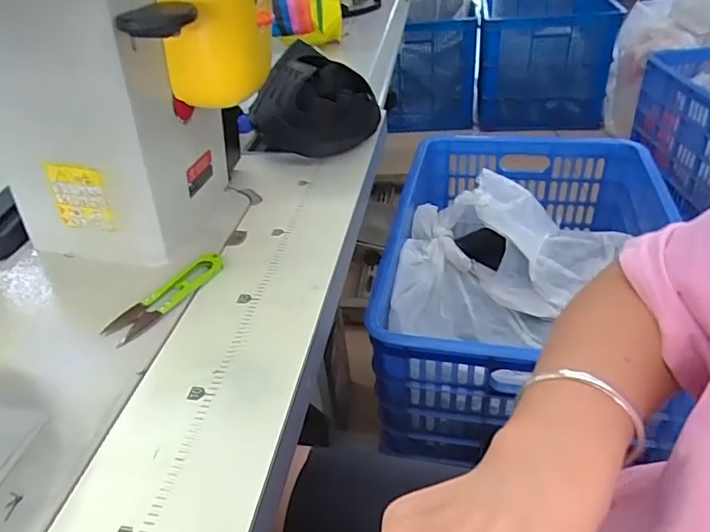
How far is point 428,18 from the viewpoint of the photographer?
253.8 cm

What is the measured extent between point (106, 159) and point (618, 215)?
2.992 ft

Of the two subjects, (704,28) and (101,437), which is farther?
(704,28)

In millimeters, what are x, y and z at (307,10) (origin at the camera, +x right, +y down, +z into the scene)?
(-93, -498, 1030)

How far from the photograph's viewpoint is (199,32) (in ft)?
1.349

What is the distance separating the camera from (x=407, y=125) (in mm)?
2591

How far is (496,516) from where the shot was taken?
21.0 cm

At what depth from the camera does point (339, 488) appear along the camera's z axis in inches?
19.15

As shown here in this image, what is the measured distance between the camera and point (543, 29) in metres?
2.169

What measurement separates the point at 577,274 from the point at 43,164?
0.697m

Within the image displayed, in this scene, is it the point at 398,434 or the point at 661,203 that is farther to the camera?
the point at 661,203

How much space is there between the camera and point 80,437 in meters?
0.338

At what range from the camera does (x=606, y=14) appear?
2.119 meters

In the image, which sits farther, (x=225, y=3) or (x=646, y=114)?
(x=646, y=114)

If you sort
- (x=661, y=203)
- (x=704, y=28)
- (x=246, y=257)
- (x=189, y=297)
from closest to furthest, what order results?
(x=189, y=297), (x=246, y=257), (x=661, y=203), (x=704, y=28)

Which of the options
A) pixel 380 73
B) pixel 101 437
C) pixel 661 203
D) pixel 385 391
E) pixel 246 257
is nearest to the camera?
pixel 101 437

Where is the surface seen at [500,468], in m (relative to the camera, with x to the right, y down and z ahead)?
(0.062, 0.087, 0.226)

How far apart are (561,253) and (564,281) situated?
45 millimetres

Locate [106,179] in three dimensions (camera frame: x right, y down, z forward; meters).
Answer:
(-0.201, -0.070, 0.429)

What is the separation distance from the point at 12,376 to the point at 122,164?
0.175 metres

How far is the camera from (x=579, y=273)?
0.795 meters

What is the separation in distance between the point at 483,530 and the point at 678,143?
4.490 feet

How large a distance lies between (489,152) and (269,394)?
81.9 cm
